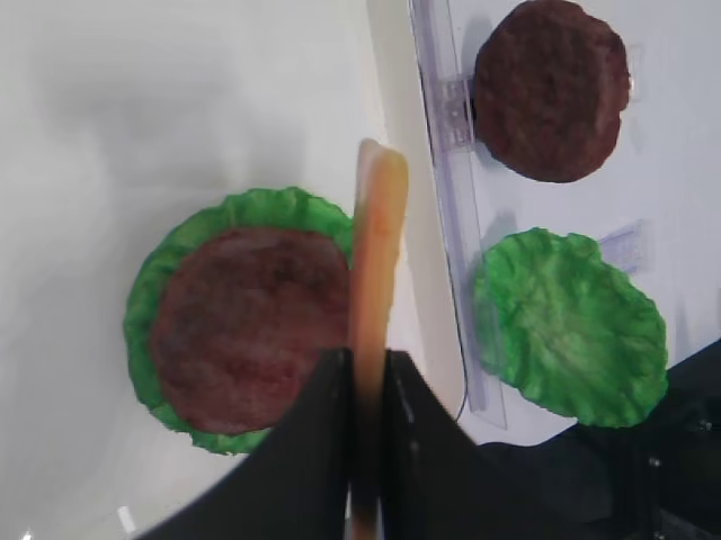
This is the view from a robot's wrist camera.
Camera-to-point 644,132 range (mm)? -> 395 mm
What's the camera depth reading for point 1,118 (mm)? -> 214 mm
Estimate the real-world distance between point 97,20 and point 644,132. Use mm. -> 352 mm
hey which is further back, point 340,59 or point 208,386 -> point 340,59
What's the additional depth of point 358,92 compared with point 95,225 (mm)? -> 48 mm
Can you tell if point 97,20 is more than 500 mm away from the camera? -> no
